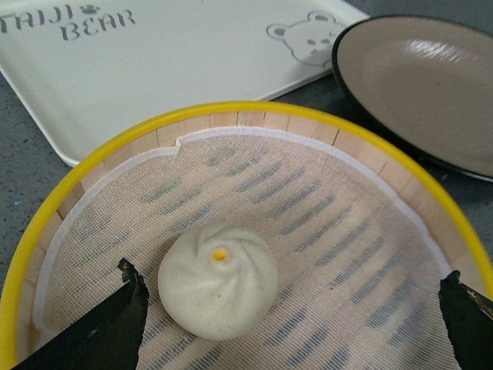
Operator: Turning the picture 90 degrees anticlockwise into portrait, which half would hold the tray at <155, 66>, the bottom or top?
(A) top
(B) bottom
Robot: B
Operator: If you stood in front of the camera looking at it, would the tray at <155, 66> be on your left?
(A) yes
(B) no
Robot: B
